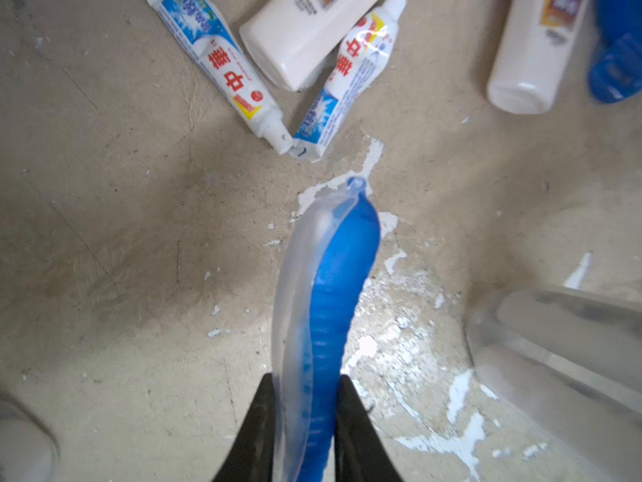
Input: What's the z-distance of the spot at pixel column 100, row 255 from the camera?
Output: 0.144 m
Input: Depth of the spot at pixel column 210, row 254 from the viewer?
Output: 0.154 m
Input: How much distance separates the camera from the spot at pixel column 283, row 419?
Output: 0.080 m
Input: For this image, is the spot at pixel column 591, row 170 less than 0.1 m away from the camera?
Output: No
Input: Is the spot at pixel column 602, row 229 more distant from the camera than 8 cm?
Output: Yes
